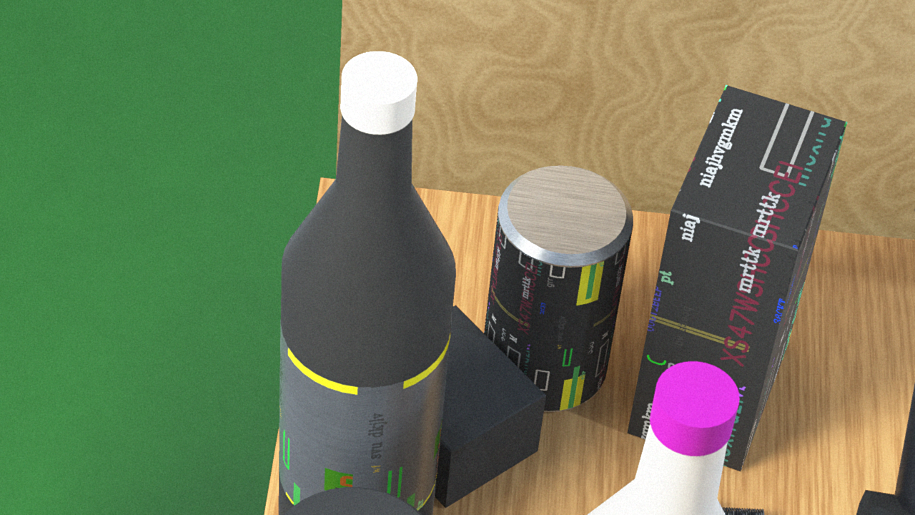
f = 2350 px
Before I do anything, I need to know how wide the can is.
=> 6.4 centimetres.
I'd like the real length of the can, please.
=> 11.4 centimetres.
